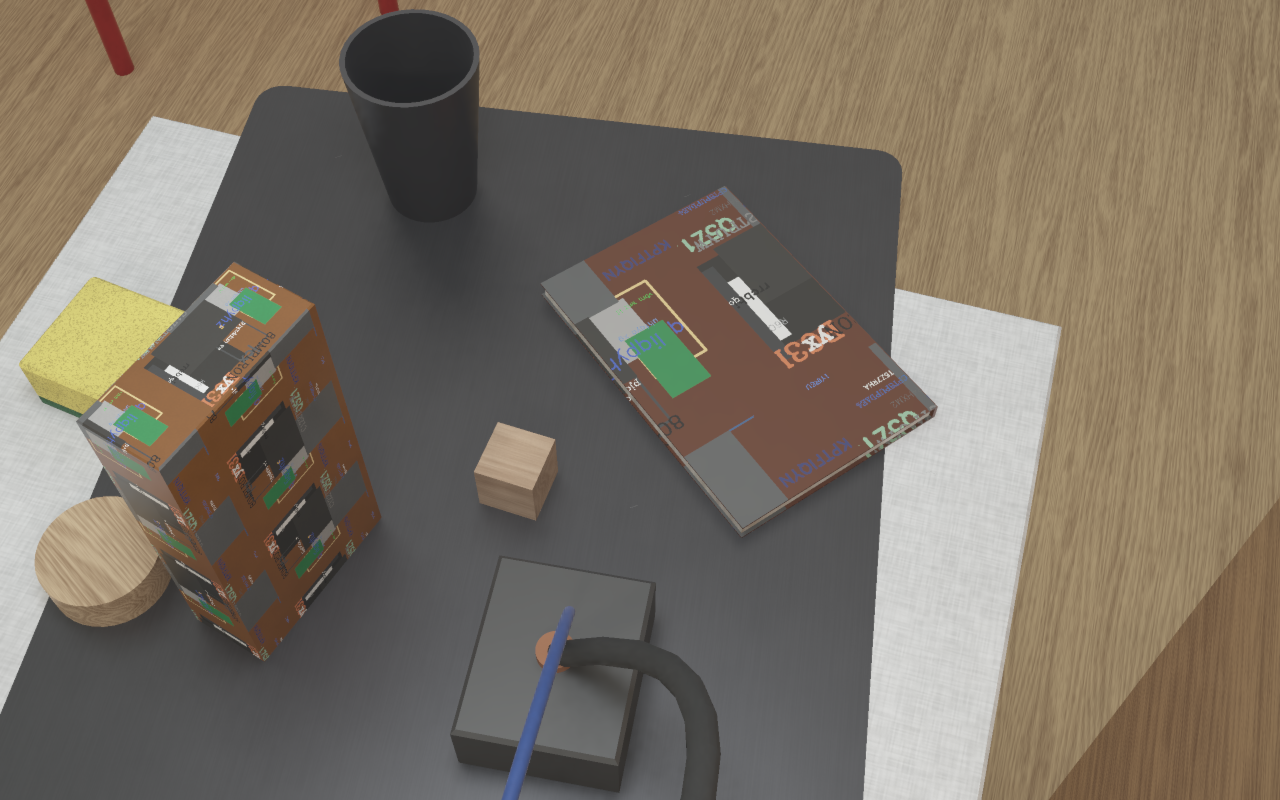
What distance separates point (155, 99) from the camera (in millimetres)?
1956

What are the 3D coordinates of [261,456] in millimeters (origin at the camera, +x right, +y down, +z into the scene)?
(-153, 23, 574)

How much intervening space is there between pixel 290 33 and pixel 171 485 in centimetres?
163.6

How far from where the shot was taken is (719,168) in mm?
832

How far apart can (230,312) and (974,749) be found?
0.375 m

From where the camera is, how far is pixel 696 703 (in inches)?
19.64

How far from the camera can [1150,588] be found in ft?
5.076

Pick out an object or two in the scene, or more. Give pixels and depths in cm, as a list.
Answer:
- cup (422, 133): 73.8 cm
- cylinder (99, 564): 66.4 cm

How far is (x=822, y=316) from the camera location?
2.490 ft

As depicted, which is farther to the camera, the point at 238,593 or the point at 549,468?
the point at 549,468

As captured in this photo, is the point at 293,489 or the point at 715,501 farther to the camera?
the point at 715,501

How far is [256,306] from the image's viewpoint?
0.555 meters

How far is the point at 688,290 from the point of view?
0.769 meters

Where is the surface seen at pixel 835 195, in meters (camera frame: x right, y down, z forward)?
(0.113, -0.118, 0.820)

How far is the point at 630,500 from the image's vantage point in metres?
0.709

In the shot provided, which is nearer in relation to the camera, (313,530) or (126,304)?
(313,530)

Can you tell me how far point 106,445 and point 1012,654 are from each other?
1171 mm

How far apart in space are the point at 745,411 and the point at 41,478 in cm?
35.8
